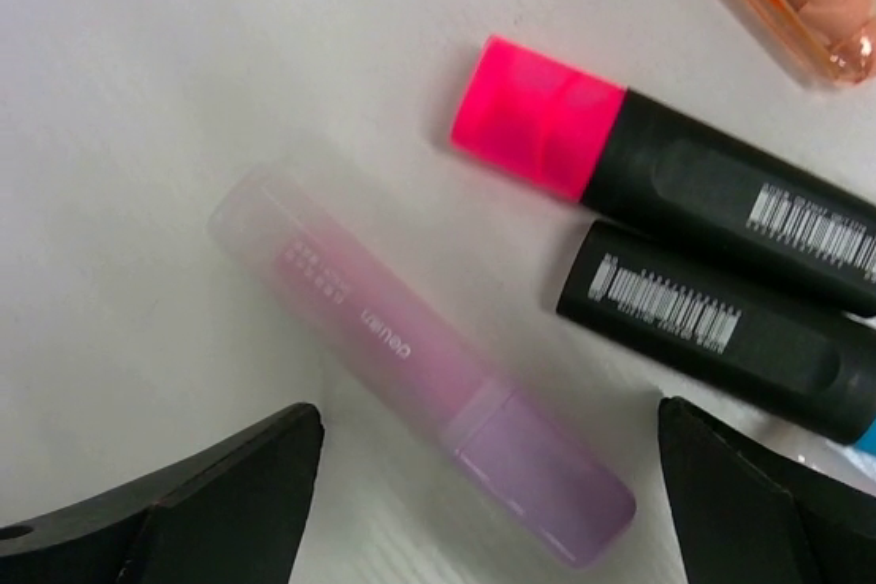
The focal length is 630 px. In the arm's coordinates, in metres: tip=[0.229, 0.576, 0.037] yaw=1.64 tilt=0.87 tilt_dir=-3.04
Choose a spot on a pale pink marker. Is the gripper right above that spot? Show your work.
Pale pink marker: at (420, 369)
Where the gripper would land: (488, 414)
Error right in the picture ≈ -0.015 m
Error up in the picture ≈ 0.011 m
Picture right, in the arm's axes = (cos(yaw), sin(yaw)) = (cos(1.64), sin(1.64)) = (-0.069, 0.998)
Picture up, in the arm's axes = (-sin(yaw), cos(yaw)) = (-0.998, -0.069)
Move = error right × picture right + error up × picture up = -0.015 × (-0.069, 0.998) + 0.011 × (-0.998, -0.069) = (-0.010, -0.016) m
Target = tip + move = (0.229, 0.576) + (-0.010, -0.016) = (0.219, 0.560) m
Length of the move = √((-0.010)² + (-0.016)²) = 0.019 m
Lined up (within 0.02 m)? 0.019 < 0.02, so yes
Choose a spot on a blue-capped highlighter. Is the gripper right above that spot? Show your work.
Blue-capped highlighter: at (794, 361)
Where the gripper would land: (488, 414)
Error right in the picture ≈ 0.066 m
Error up in the picture ≈ 0.012 m
Picture right, in the arm's axes = (cos(yaw), sin(yaw)) = (cos(1.64), sin(1.64)) = (-0.069, 0.998)
Picture up, in the arm's axes = (-sin(yaw), cos(yaw)) = (-0.998, -0.069)
Move = error right × picture right + error up × picture up = 0.066 × (-0.069, 0.998) + 0.012 × (-0.998, -0.069) = (-0.017, 0.065) m
Target = tip + move = (0.229, 0.576) + (-0.017, 0.065) = (0.212, 0.641) m
Length of the move = √((-0.017)² + 0.065²) = 0.067 m
Lined up (within 0.02 m)? 0.067 ≥ 0.02, so no
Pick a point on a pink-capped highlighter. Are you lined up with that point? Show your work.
Pink-capped highlighter: at (680, 179)
Where the gripper would land: (488, 414)
Error right in the picture ≈ 0.043 m
Error up in the picture ≈ 0.051 m
Picture right, in the arm's axes = (cos(yaw), sin(yaw)) = (cos(1.64), sin(1.64)) = (-0.069, 0.998)
Picture up, in the arm's axes = (-sin(yaw), cos(yaw)) = (-0.998, -0.069)
Move = error right × picture right + error up × picture up = 0.043 × (-0.069, 0.998) + 0.051 × (-0.998, -0.069) = (-0.054, 0.039) m
Target = tip + move = (0.229, 0.576) + (-0.054, 0.039) = (0.175, 0.615) m
Length of the move = √((-0.054)² + 0.039²) = 0.067 m
Lined up (within 0.02 m)? 0.067 ≥ 0.02, so no
